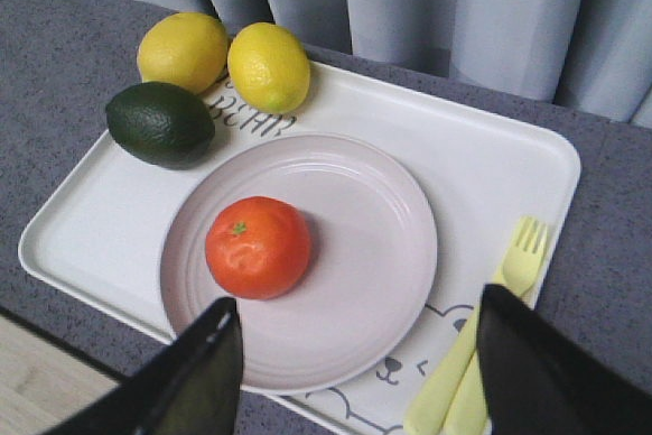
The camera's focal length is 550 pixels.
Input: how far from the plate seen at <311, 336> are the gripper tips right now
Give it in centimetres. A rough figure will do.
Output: 27
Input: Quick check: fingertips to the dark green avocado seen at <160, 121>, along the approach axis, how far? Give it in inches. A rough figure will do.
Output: 12
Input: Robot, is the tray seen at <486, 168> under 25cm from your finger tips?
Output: no
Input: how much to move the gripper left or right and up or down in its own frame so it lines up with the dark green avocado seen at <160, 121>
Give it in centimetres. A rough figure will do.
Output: 15 to the left / 3 down
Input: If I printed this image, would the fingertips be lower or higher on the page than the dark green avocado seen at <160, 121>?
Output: lower
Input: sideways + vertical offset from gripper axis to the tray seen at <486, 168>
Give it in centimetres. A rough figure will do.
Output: 10 to the right / 7 down
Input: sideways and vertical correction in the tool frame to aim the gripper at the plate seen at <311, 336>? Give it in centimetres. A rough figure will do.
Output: 3 to the left / 16 down
